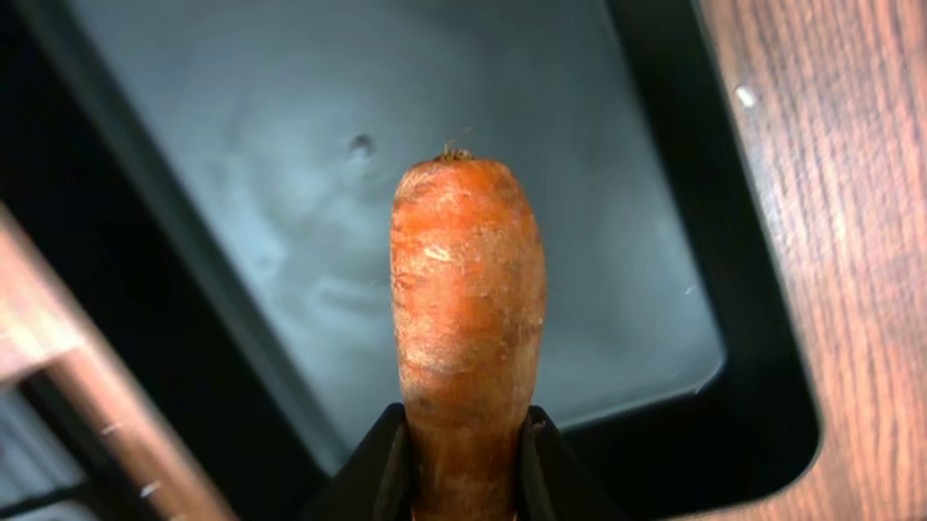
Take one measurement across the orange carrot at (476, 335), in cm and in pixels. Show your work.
Actual size ≈ 2.6 cm
Edge pixels: (397, 335), (540, 335)
Size in pixels = 540 - 397 = 143 px
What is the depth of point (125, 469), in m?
0.23
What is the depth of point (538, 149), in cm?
14.4
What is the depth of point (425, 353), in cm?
7.9
